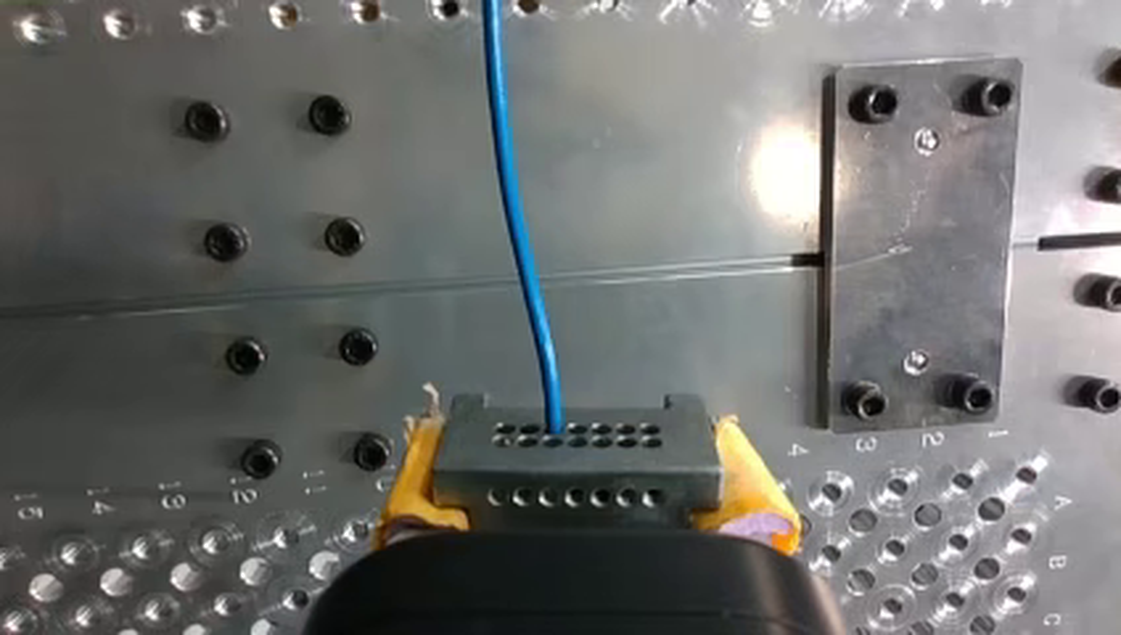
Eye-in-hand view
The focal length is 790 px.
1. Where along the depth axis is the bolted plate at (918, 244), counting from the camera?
21.7 centimetres.
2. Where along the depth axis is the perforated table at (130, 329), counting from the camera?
21.4 centimetres.
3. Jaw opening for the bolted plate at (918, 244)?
I'd say 5.1 centimetres.
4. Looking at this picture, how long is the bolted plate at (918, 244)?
I make the bolted plate at (918, 244) about 9.9 centimetres.
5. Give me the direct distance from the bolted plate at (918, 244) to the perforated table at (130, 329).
About 21.3 centimetres.
